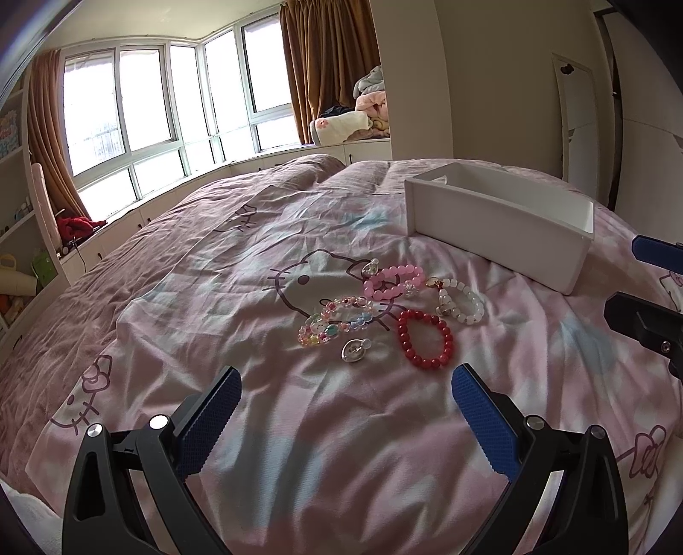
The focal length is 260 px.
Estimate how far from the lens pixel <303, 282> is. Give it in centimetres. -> 31.1 cm
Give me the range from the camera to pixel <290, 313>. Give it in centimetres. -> 28.3 cm
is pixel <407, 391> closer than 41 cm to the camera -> Yes
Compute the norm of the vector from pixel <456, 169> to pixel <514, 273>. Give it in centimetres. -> 25.3 cm
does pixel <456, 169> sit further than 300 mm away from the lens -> Yes
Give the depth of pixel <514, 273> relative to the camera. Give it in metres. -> 0.320 m
